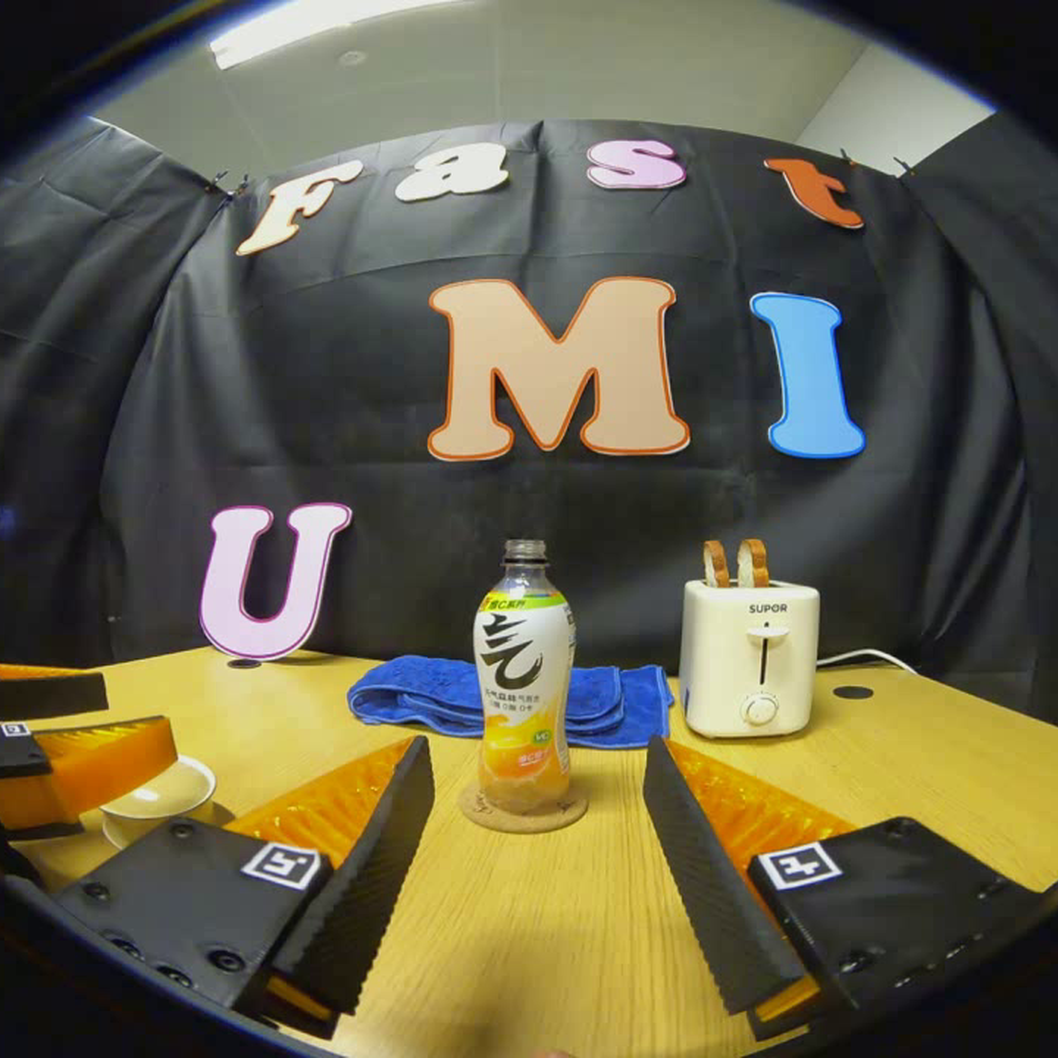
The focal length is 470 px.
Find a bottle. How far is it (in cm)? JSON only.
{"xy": [523, 684], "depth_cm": 27.0}
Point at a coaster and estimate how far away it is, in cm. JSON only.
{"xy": [523, 813], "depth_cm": 28.2}
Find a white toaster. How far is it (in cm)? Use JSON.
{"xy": [751, 654], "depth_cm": 39.2}
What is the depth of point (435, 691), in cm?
49.7
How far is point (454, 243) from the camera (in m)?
0.67
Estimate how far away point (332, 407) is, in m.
0.70
